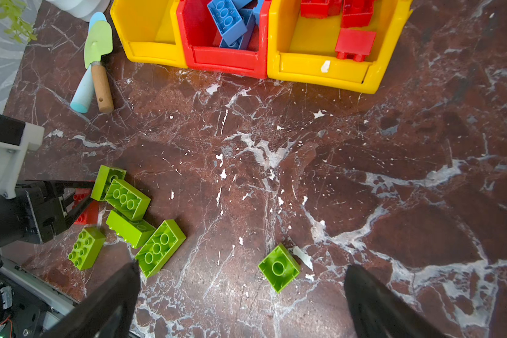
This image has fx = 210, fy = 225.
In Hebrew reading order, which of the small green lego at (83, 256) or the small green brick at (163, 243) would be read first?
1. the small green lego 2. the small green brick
2. the small green brick
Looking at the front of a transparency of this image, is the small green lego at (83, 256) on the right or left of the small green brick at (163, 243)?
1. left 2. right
1. left
